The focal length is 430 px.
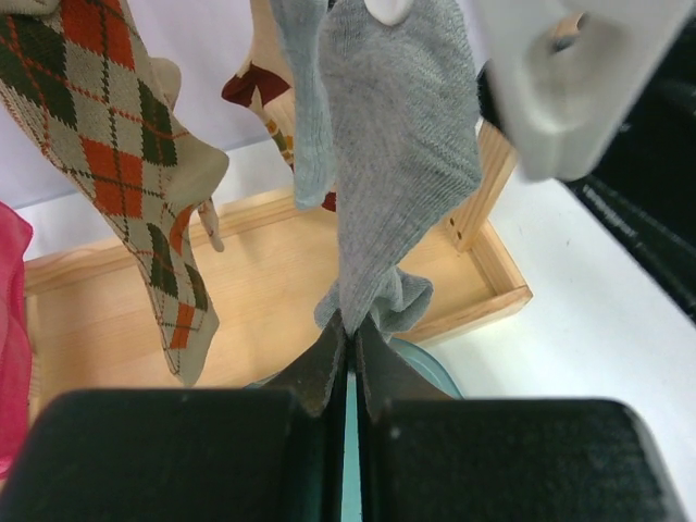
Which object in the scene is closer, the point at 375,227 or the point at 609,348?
the point at 375,227

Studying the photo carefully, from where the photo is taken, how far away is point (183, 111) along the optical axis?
0.57m

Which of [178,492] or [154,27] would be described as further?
[154,27]

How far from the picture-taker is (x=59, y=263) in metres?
0.48

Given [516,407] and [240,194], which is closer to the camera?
[516,407]

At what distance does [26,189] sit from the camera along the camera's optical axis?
1.845 ft

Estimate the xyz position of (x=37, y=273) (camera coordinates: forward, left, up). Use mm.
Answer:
(475, 357, -12)

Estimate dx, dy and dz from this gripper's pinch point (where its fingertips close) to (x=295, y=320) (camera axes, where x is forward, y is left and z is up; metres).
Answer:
(0.348, 0.067, -0.049)

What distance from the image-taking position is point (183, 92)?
548mm

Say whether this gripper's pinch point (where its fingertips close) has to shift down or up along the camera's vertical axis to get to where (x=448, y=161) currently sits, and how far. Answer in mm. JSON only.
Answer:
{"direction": "up", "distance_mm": 45}

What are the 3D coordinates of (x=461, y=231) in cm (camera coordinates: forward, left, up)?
(51.9, -13.1, 3.8)

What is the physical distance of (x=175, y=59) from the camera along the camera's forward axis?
511mm

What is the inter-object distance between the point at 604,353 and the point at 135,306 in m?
0.55

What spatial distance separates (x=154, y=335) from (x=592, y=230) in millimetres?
570

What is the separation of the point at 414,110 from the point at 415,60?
12 mm

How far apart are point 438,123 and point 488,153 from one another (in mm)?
323

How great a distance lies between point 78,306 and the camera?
1.632 ft

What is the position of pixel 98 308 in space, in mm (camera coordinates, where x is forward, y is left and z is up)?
(497, 301, -54)

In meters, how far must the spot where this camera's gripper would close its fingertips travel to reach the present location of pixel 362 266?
0.03

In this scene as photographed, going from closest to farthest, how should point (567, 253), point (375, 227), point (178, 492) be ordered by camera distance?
point (178, 492), point (375, 227), point (567, 253)

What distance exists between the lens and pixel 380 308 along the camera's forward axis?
0.493 ft

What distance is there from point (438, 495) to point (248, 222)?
0.53 meters

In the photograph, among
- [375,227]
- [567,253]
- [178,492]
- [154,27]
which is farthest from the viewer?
[567,253]

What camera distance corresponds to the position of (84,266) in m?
0.49

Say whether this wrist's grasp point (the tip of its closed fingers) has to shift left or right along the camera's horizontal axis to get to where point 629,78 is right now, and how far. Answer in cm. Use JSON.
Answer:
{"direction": "right", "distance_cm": 4.9}

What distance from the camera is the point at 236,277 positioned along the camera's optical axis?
0.52 m

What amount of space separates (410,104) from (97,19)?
0.13m
